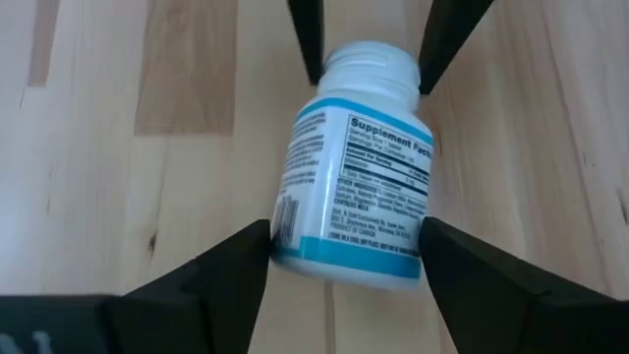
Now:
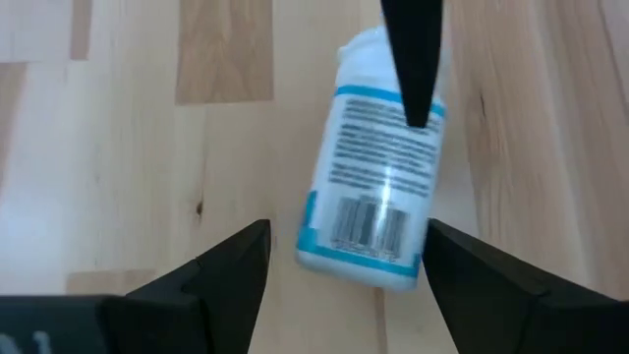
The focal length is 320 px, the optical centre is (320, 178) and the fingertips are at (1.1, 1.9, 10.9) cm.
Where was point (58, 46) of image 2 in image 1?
[18, 68]
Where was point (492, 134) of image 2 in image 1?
[449, 170]
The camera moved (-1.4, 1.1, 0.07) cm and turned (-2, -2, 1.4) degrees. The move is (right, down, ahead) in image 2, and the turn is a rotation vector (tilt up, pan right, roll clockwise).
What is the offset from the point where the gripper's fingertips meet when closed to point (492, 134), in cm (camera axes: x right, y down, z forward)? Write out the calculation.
In image 1: (449, 170)
Lens distortion: small
With the camera's turn undone = (449, 170) rotated by (2, 2, -1.4) degrees = (462, 155)
Parallax in x = 462 - 492 = -30 px
Pixels from centre = 462 - 320 = 142 px
Depth = (focal length * move right - pixels from centre * move ahead) / parallax = (320 * (-1.4) - 142 * 0.07) / (-30) = (-448 - 9.94) / (-30) = -457.94 / (-30) = 15.3 cm
Right of the camera = (x - centre x) * depth / focal length = (492 - 320) * 15.3 / 320 = 8.2 cm
Down from the camera = (y - centre y) * depth / focal length = (134 - 178) * 15.3 / 320 = -2.1 cm
Offset = (right, down, depth) - fingertips = (8.2, -2.1, 15.3) - (1.1, 1.9, 10.9) = (7.1, -4.0, 4.4) cm
Between the fingers? no
